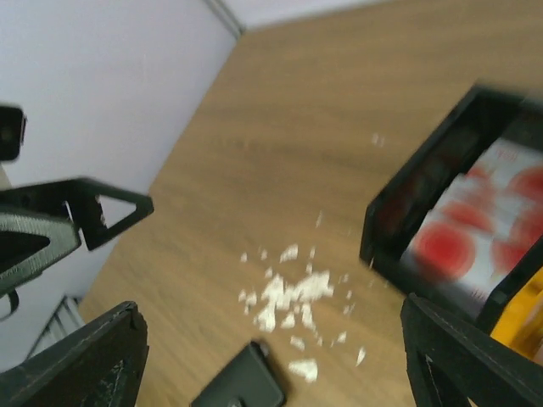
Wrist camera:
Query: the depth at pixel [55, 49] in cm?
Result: 57.6
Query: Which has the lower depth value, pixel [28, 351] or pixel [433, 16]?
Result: pixel [433, 16]
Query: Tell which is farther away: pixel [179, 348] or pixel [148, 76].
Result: pixel [148, 76]
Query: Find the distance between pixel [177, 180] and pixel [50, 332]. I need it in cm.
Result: 40.6
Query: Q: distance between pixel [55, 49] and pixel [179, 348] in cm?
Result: 54.7
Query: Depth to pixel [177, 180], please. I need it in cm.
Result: 63.7
